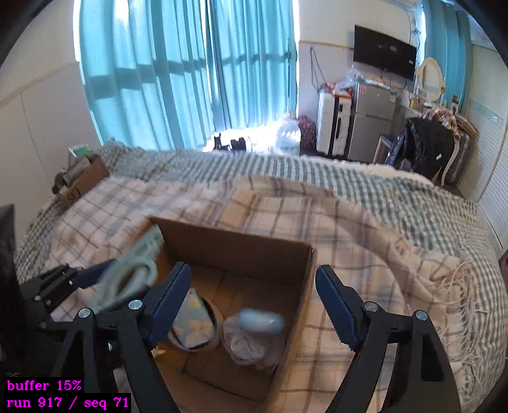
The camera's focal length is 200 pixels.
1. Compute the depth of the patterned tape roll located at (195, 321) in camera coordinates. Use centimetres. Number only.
20.8
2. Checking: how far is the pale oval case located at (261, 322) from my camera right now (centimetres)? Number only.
20.1
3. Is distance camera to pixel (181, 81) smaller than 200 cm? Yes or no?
yes
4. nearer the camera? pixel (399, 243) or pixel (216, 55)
pixel (399, 243)
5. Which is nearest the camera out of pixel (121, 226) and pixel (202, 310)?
pixel (202, 310)
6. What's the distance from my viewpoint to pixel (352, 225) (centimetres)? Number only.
28.9
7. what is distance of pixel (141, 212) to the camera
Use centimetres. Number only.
37.0
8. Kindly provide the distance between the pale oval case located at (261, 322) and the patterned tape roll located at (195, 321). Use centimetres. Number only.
8.1
